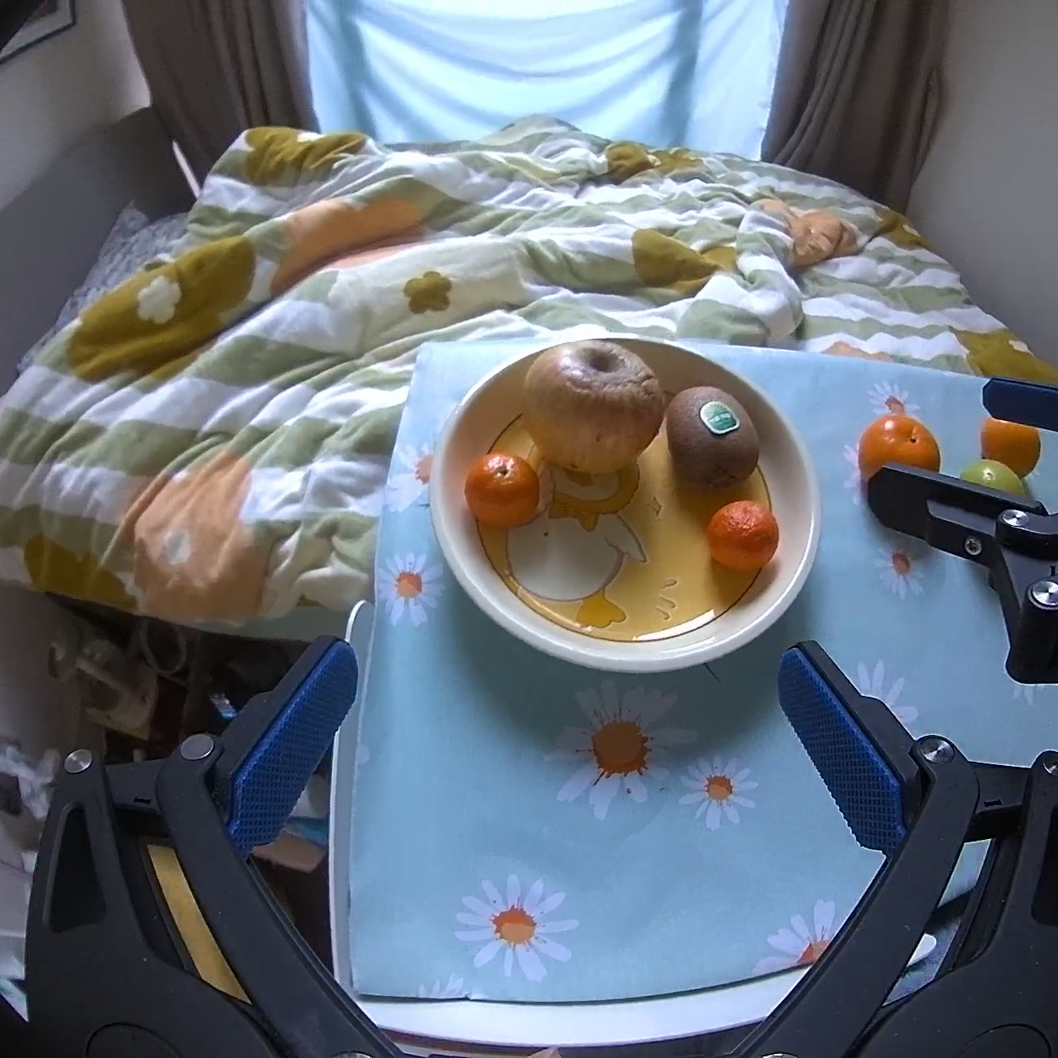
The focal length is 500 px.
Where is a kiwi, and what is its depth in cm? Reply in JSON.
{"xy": [710, 431], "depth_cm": 24.9}
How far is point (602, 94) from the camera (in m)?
1.066
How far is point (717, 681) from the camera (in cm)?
22.4
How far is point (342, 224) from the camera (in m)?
0.631
